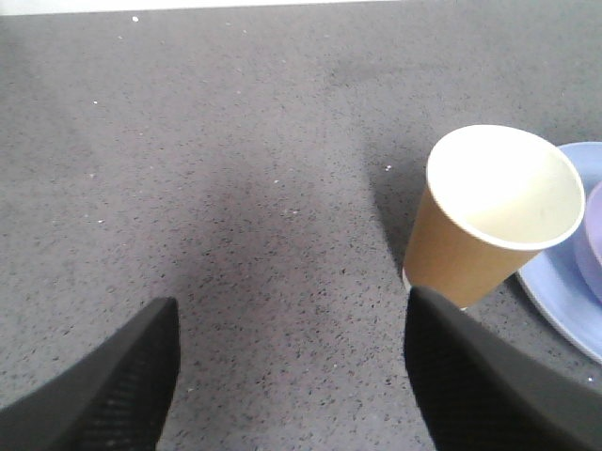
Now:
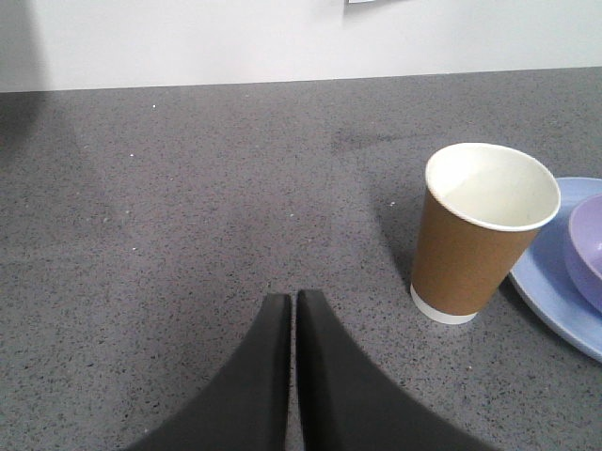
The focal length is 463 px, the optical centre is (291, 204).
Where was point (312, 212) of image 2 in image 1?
[299, 178]
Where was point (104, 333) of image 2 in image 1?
[69, 323]
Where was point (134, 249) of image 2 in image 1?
[99, 222]
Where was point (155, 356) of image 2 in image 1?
hidden
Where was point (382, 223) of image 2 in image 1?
[376, 191]
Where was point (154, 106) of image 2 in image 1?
[121, 37]
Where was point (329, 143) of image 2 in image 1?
[321, 88]
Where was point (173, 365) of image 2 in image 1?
hidden
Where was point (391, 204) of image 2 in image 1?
[387, 168]
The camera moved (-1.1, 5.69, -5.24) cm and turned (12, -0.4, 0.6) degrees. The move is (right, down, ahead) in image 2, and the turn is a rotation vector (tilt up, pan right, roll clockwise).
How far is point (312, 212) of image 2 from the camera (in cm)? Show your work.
Match in image 1: (299, 178)
Lens distortion: small
Corrected for the turn = (299, 178) rotated by (-12, 0.4, -0.6) degrees = (303, 275)
Disparity in y = 275 - 212 = 63 px
Pixels from centre = 275 - 204 = 71 px
Depth = (focal length × move down - pixels from centre × move ahead) / disparity = (463 × 5.69 - 71 × (-5.24)) / 63 = (2634.47 - (-372.04)) / 63 = 3006.51 / 63 = 47.7 cm
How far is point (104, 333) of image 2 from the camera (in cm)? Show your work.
Match in image 1: (69, 323)
Lens distortion: small
Corrected for the turn = (69, 323) rotated by (-12, 0.4, -0.6) degrees = (57, 436)
Disparity in y = 436 - 333 = 103 px
Pixels from centre = 436 - 204 = 232 px
Depth = (focal length × move down - pixels from centre × move ahead) / disparity = (463 × 5.69 - 232 × (-5.24)) / 103 = (2634.47 - (-1215.68)) / 103 = 3850.15 / 103 = 37.4 cm
